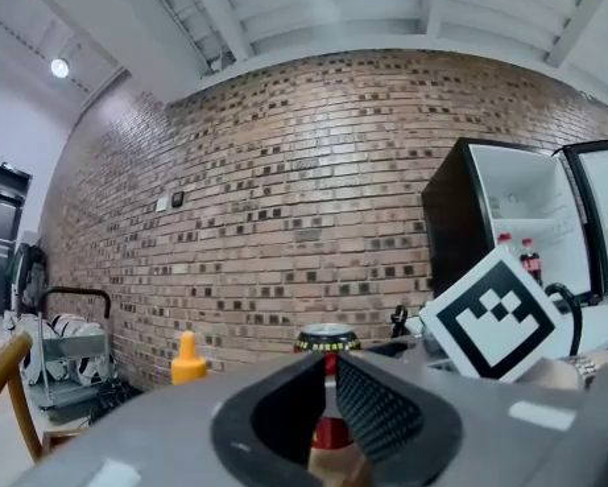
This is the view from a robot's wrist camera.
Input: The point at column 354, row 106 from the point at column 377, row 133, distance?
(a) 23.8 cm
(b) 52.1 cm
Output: (a) 23.8 cm
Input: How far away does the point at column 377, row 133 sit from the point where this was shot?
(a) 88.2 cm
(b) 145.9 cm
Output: (a) 88.2 cm
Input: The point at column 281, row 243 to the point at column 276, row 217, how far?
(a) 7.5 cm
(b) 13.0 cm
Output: (b) 13.0 cm
